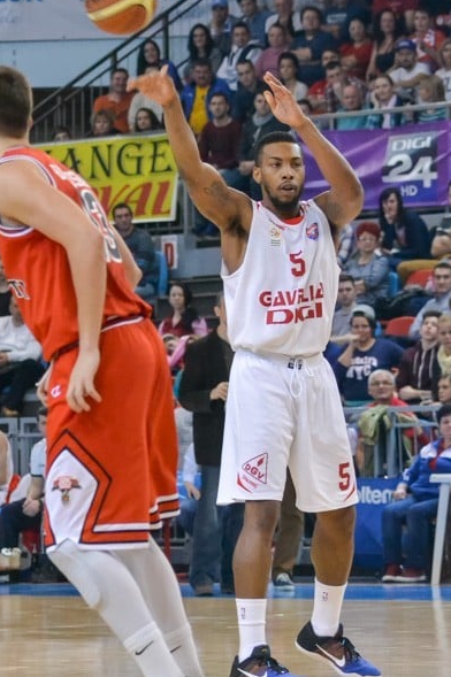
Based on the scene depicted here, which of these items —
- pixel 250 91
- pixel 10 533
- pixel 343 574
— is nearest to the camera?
pixel 343 574

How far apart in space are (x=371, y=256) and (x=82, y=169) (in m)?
4.96

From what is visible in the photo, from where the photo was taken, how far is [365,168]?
20388 millimetres

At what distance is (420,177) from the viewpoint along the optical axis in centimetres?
1997

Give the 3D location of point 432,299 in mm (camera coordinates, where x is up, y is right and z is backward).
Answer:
(398, 2099, -18299)

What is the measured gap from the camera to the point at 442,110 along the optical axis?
20433 mm

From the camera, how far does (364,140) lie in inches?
801

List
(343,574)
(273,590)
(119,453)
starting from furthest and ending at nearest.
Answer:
1. (273,590)
2. (343,574)
3. (119,453)

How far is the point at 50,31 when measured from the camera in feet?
88.1

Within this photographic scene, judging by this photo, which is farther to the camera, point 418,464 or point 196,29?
point 196,29

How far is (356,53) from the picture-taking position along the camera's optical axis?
2245 centimetres

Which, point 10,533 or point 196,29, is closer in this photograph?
point 10,533

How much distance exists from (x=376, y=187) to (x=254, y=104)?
8.38 ft

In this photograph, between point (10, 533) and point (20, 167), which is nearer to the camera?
point (20, 167)

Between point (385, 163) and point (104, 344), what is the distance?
49.9ft

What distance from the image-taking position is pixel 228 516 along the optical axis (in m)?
15.1

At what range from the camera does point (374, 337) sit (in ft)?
58.6

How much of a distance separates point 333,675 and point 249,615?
26.4 inches

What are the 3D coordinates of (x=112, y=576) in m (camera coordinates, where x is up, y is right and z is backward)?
(-0.68, -0.32, -5.15)

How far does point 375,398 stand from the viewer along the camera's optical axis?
16762 millimetres

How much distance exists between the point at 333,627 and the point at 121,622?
2.57m

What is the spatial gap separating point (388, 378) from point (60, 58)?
1203cm

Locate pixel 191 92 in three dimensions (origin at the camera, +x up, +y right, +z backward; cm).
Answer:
(318, -44, -2333)
